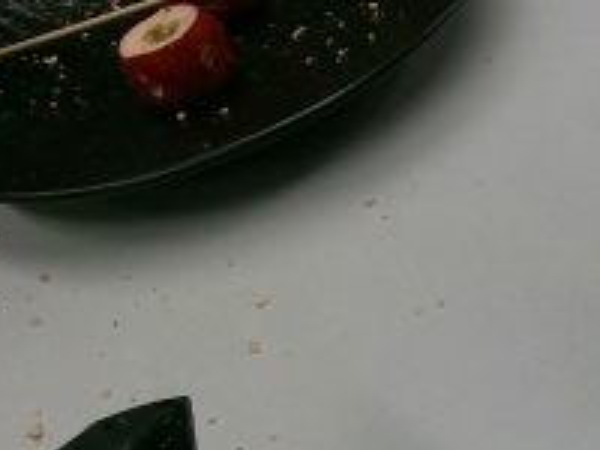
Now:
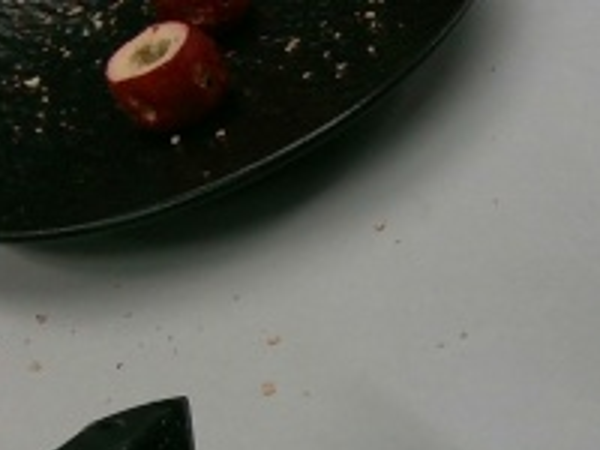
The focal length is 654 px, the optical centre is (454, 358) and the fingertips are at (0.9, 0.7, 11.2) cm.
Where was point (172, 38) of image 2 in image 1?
[182, 19]
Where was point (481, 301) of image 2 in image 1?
[461, 273]
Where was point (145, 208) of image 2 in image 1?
[146, 174]
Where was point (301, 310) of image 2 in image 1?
[290, 276]
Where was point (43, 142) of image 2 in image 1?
[56, 115]
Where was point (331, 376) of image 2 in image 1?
[314, 337]
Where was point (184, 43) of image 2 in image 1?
[193, 23]
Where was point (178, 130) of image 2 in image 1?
[184, 107]
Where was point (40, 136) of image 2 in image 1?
[54, 110]
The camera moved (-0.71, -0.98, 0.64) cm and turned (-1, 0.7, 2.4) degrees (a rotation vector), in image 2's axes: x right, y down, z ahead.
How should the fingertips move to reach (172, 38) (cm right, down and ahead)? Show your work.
Match in image 1: (182, 19)
Lens distortion: small
Corrected for the turn = (182, 19) rotated by (1, -0.7, -2.4) degrees = (156, 15)
Shift in y = 15 - 38 = -23 px
Pixels from centre = 15 - 358 = -343 px
Depth = (focal length × move down - pixels from centre × move ahead) / shift = (654 × (-0.98) - (-343) × 0.64) / (-23) = (-640.92 - (-219.52)) / (-23) = -421.4 / (-23) = 18.3 cm
Right of the camera ≈ -8.0 cm
Down from the camera ≈ -9.1 cm
From the fingertips = (right, down, depth) - fingertips = (-8.0, -9.1, 18.3) - (0.9, 0.7, 11.2) = (-8.9, -9.8, 7.1) cm
Between the fingers? no
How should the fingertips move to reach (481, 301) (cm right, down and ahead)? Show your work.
Match in image 1: (461, 273)
Lens distortion: small
Corrected for the turn = (461, 273) rotated by (1, -0.7, -2.4) degrees = (449, 261)
Shift in y = 261 - 301 = -40 px
Pixels from centre = 261 - 358 = -97 px
Depth = (focal length × move down - pixels from centre × move ahead) / shift = (654 × (-0.98) - (-97) × 0.64) / (-40) = (-640.92 - (-62.08)) / (-40) = -578.84 / (-40) = 14.5 cm
Right of the camera = (x - centre x) × depth / focal length = (481 - 454) × 14.5 / 654 = 0.6 cm
Down from the camera = (y - centre y) × depth / focal length = (301 - 358) × 14.5 / 654 = -1.3 cm
From the fingertips = (right, down, depth) - fingertips = (0.6, -1.3, 14.5) - (0.9, 0.7, 11.2) = (-0.3, -2.0, 3.3) cm
Between the fingers? no
